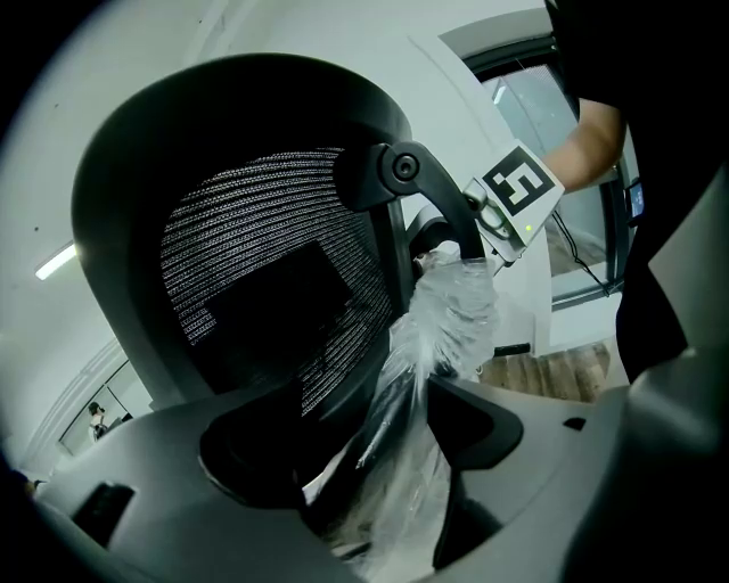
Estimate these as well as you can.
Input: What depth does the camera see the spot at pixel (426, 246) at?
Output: about 22.9cm
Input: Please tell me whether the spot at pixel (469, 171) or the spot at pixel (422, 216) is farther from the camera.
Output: the spot at pixel (469, 171)
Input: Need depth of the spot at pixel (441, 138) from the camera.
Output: about 56.1cm
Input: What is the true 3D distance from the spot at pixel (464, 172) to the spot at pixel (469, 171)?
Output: about 2.6cm
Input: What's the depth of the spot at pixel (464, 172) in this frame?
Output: about 60.2cm
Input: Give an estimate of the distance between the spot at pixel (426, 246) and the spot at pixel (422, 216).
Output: about 4.2cm
